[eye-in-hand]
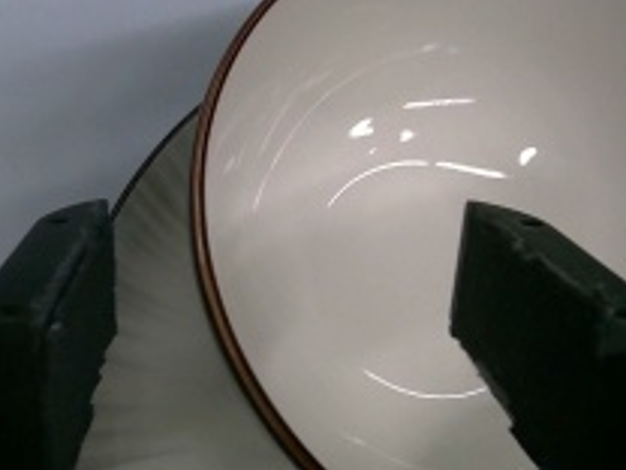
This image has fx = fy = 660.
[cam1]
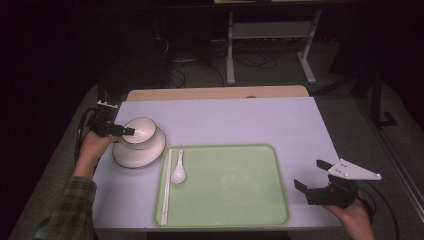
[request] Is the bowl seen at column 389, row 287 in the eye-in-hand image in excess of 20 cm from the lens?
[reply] No
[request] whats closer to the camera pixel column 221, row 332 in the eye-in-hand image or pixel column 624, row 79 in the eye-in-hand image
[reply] Pixel column 221, row 332 in the eye-in-hand image
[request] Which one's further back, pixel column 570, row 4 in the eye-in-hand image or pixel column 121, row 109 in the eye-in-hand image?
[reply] Pixel column 121, row 109 in the eye-in-hand image
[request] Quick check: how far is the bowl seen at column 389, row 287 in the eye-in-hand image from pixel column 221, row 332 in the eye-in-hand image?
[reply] 8.8 cm
